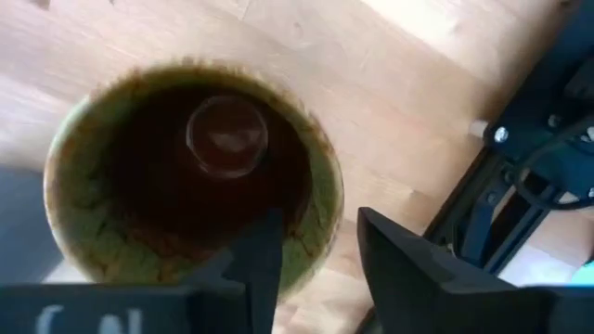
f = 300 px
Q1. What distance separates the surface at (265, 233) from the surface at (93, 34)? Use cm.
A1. Straight line: 17.5 centimeters.

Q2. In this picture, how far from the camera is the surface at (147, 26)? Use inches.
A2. I'd say 7.0 inches.

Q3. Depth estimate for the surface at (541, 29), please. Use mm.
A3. 211 millimeters from the camera.

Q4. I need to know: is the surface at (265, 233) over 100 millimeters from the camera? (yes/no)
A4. no

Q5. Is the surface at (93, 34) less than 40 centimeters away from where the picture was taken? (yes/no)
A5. yes

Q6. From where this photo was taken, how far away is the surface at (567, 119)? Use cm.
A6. It's about 20.6 centimeters away.

